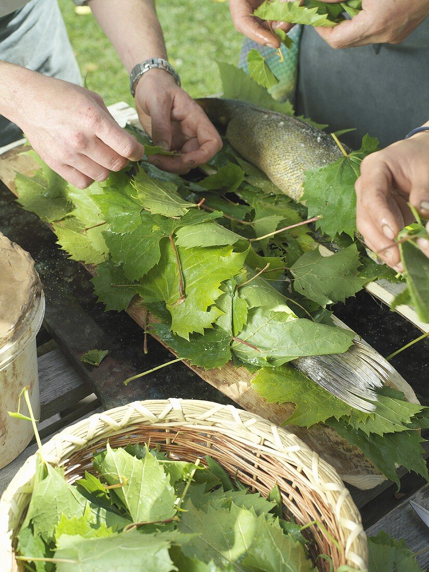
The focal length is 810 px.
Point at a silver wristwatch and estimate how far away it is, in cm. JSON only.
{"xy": [150, 66], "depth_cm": 110.5}
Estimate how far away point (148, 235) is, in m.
0.935
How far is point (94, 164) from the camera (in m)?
0.942
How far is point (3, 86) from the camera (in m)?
0.917
